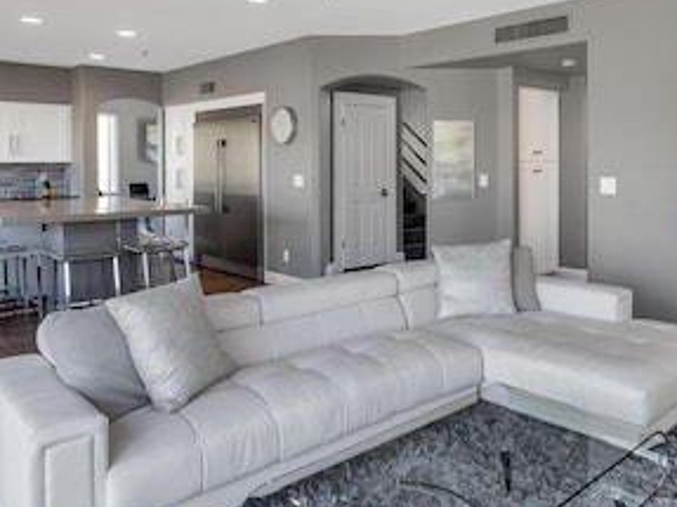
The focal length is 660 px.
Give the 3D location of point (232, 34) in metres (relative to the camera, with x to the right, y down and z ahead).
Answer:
(-1.02, -2.20, 6.64)

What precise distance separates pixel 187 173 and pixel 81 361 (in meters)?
6.71

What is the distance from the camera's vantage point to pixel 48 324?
2746mm

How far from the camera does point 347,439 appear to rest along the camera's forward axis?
2783mm

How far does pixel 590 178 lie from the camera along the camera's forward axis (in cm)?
483

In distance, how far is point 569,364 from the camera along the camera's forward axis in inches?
117

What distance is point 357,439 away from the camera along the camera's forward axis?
2.82 meters

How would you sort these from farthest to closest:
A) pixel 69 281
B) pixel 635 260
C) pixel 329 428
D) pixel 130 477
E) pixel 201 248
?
pixel 201 248, pixel 69 281, pixel 635 260, pixel 329 428, pixel 130 477

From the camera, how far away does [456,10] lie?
5367mm

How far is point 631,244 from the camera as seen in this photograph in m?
4.63

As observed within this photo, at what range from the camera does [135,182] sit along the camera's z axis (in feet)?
33.7

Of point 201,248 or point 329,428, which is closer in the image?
point 329,428

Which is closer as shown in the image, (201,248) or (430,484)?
(430,484)

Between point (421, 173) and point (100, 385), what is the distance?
5.95 m

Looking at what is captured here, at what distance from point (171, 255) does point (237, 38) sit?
232cm

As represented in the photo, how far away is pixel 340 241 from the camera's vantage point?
277 inches

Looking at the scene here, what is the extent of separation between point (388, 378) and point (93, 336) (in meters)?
1.19

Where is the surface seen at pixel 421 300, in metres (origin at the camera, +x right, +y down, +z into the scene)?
(0.51, 0.27, 3.87)

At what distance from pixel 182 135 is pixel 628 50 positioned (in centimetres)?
624

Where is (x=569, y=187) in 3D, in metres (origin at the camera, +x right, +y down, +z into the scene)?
(2.68, -0.76, 7.24)

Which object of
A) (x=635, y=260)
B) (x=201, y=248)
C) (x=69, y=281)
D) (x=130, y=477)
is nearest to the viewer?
(x=130, y=477)

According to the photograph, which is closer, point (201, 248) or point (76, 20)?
point (76, 20)

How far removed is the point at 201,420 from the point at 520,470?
3.75ft
